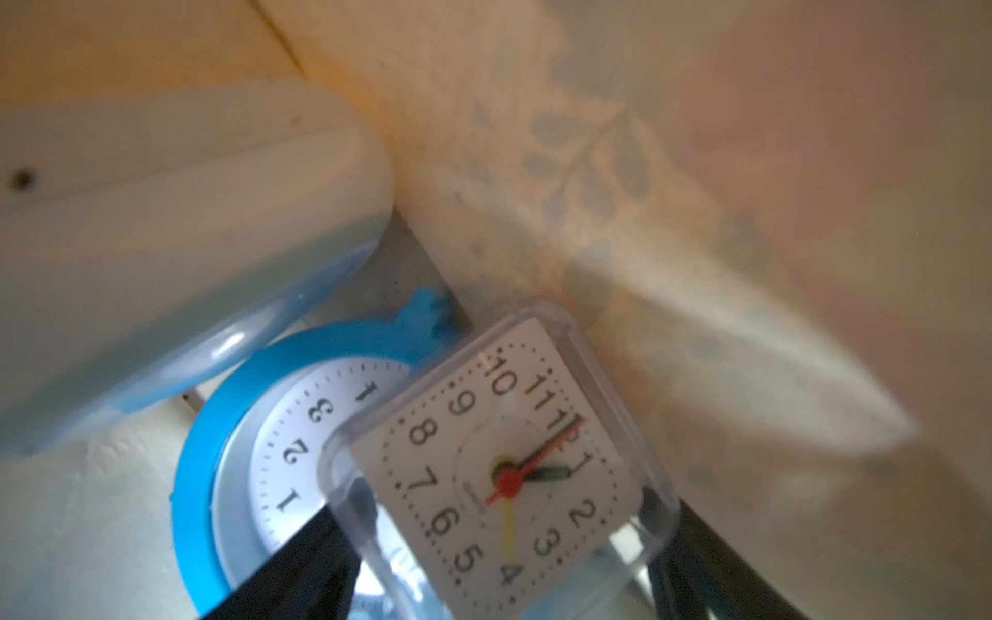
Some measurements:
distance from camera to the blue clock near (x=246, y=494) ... 112 mm
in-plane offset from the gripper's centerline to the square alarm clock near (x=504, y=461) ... right: 1 mm, up: 25 mm
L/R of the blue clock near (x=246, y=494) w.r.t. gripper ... left
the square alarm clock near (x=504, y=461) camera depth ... 76 mm
